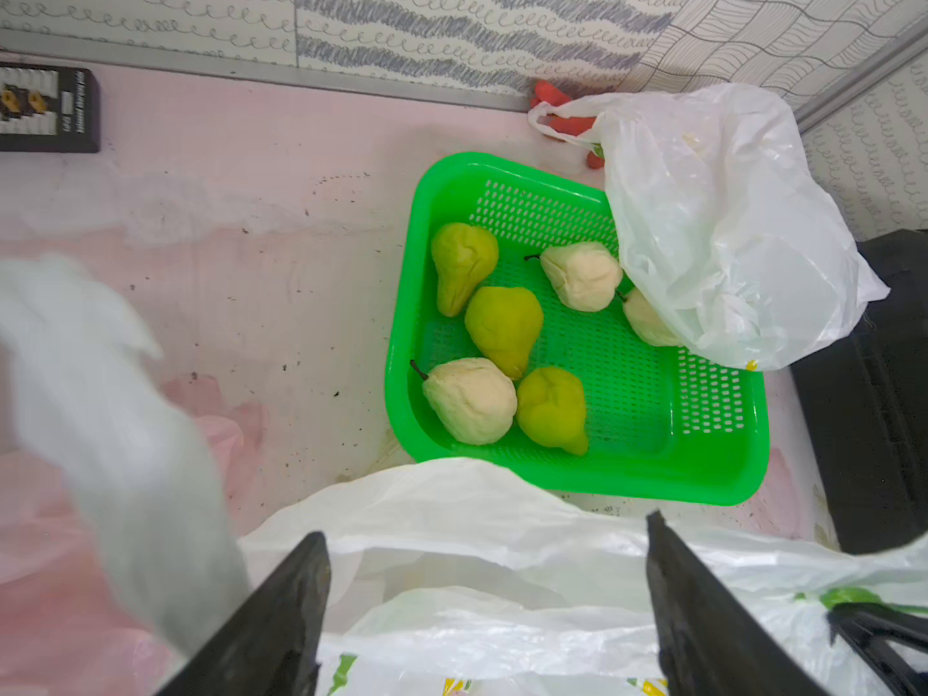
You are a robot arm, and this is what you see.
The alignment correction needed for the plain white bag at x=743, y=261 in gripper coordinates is 0.247 m to the right and 0.068 m down.
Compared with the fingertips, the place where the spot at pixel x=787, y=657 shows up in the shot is lower.
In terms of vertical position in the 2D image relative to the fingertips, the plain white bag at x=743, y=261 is further up.
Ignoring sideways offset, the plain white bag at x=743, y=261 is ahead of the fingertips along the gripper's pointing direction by 0.335 m.
